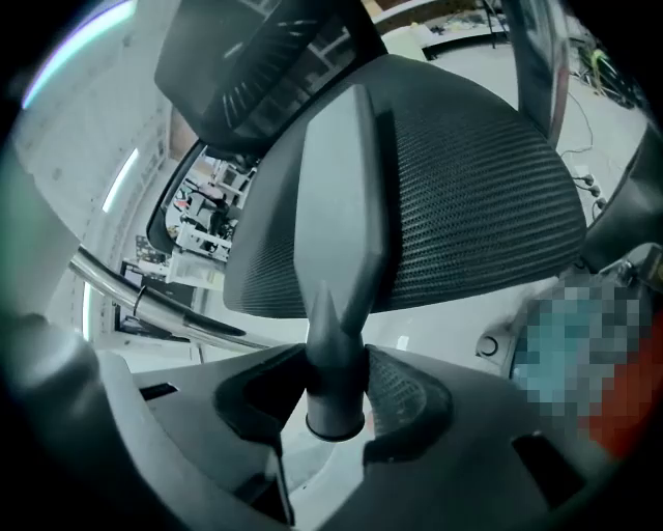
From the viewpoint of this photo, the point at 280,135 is 34.8 cm away.
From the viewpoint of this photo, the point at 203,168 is 319.1 cm away.
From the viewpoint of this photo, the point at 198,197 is 151.5 cm away.
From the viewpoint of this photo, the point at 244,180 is 382.9 cm away.
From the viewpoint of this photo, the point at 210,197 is 166.5 cm away.
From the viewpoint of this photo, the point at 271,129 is 32.3 cm away.
